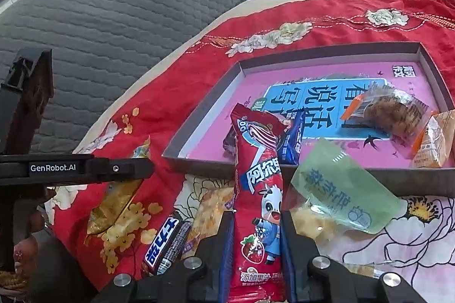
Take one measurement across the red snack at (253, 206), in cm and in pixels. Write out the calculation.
Actual span ≈ 2.3 cm
Edges: (233, 206), (280, 206)
Span in the image = 280 - 233 = 47 px
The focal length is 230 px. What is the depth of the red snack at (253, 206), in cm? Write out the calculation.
Distance = focal length · actual span / span in the image = 230 · 2.3 / 47 = 11.3 cm
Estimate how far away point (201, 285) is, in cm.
6.8
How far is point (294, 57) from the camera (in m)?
0.340
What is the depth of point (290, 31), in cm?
45.6
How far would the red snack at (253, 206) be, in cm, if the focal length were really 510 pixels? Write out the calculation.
Distance = focal length · actual span / span in the image = 510 · 2.3 / 47 = 25.0 cm
